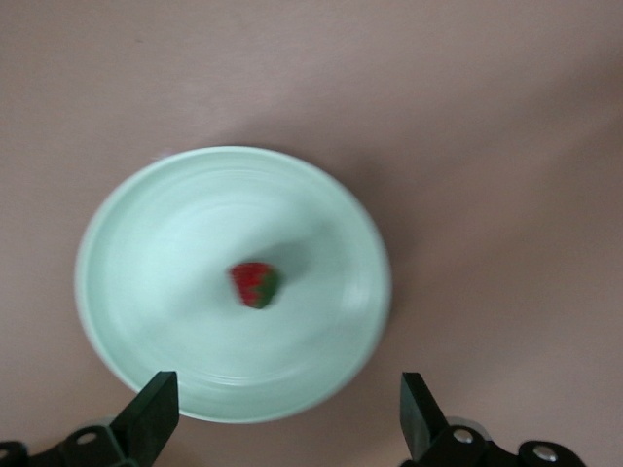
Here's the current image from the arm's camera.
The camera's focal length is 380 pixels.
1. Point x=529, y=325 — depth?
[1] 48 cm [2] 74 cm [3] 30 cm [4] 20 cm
[3]
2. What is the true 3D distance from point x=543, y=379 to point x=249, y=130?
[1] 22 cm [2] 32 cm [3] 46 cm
[2]
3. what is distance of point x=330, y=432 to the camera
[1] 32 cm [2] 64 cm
[1]
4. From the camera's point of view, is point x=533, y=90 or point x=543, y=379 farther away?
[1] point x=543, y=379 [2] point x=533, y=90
[1]
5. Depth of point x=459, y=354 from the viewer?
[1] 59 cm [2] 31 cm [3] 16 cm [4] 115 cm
[2]
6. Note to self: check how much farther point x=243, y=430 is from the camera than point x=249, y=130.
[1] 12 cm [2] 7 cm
[2]
